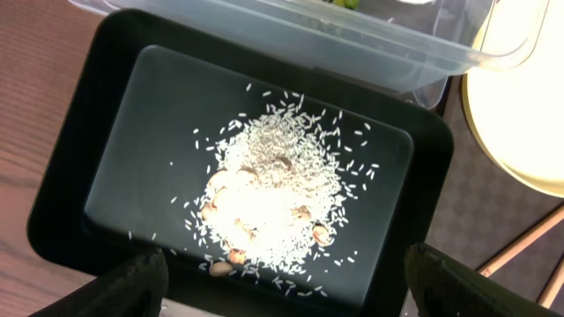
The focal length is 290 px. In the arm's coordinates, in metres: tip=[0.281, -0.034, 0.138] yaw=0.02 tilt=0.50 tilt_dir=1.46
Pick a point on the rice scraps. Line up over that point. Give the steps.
Rice scraps: at (274, 194)
Spot straight below the gripper: (271, 206)
Error right in the image: about 0.003 m
Error up in the image: about 0.010 m
Image right, in the arm's axes = (cos(yaw), sin(yaw)) = (cos(0.02), sin(0.02)) = (1.000, 0.020)
Image up, in the arm's axes = (-sin(yaw), cos(yaw)) = (-0.020, 1.000)
Move = error right * image right + error up * image up = 0.003 * (1.000, 0.020) + 0.010 * (-0.020, 1.000) = (0.003, 0.010) m
Target = tip + move = (0.281, -0.034) + (0.003, 0.010) = (0.284, -0.024) m
Length of the move = sqrt(0.003^2 + 0.010^2) = 0.010 m
Lined up before the move (within 0.02 m)? 0.010 < 0.02, so yes
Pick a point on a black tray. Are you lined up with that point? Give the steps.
Black tray: at (97, 114)
Spot straight below the gripper: (271, 206)
Error right in the image: about -0.135 m
Error up in the image: about 0.071 m
Image right, in the arm's axes = (cos(yaw), sin(yaw)) = (cos(0.02), sin(0.02)) = (1.000, 0.020)
Image up, in the arm's axes = (-sin(yaw), cos(yaw)) = (-0.020, 1.000)
Move = error right * image right + error up * image up = -0.135 * (1.000, 0.020) + 0.071 * (-0.020, 1.000) = (-0.136, 0.068) m
Target = tip + move = (0.281, -0.034) + (-0.136, 0.068) = (0.145, 0.034) m
Length of the move = sqrt((-0.136)^2 + 0.068^2) = 0.152 m
Lined up (within 0.02 m)? 0.152 >= 0.02, so no
